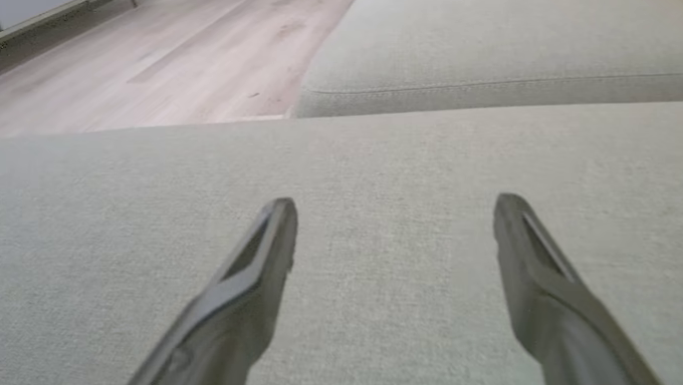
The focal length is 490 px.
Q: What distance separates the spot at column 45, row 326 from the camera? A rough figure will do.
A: Its depth is about 0.27 m.
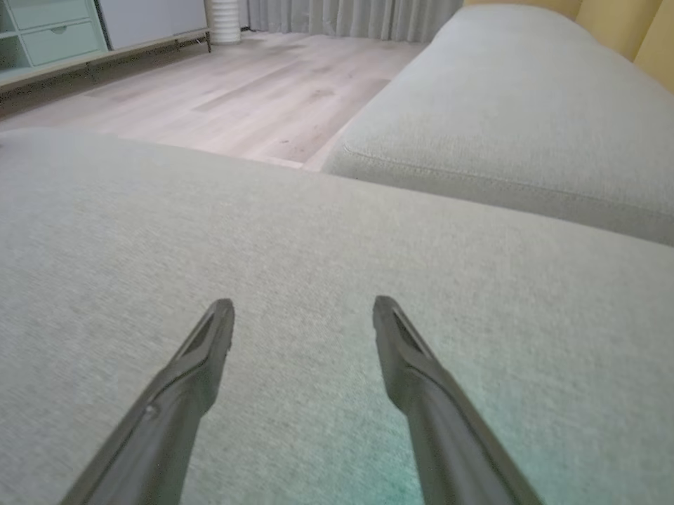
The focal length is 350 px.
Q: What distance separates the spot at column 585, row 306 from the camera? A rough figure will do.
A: Its depth is about 0.19 m.
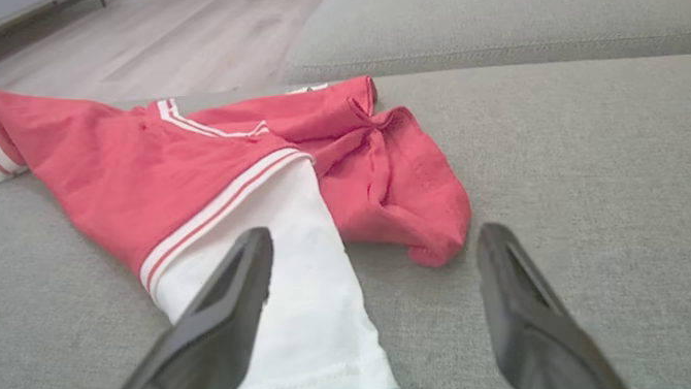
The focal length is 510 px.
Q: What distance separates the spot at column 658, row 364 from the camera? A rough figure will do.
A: Its depth is about 0.18 m.
